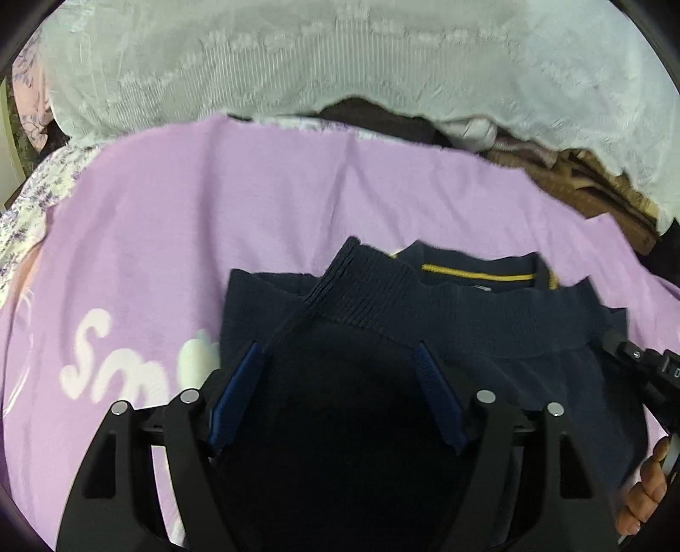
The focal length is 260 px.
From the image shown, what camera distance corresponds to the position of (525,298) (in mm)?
153

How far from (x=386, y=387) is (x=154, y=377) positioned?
0.13 metres

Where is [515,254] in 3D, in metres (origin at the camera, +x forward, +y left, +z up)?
(0.198, -0.163, 0.022)

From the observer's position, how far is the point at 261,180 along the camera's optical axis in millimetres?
220

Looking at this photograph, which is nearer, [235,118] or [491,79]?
[491,79]

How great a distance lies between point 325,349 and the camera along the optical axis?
134 millimetres

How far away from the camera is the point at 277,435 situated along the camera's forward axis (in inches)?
4.11

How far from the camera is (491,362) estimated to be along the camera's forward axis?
122mm

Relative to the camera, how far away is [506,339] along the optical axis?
0.449 ft

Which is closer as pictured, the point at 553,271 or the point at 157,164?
the point at 553,271

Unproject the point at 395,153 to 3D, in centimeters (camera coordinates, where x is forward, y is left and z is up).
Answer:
(26.6, -6.6, 14.1)

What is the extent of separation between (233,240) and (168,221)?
0.06 meters

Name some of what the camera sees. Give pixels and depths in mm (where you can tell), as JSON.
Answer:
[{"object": "pale lace cloth", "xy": [298, 64]}, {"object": "lilac sheet", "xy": [213, 204], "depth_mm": 190}, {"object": "navy garment", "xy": [468, 323], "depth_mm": 144}]

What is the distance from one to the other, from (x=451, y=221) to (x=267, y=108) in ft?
1.20

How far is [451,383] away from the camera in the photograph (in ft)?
0.27

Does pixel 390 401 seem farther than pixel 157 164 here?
No

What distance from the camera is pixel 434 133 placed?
0.38 m

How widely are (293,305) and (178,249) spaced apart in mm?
96
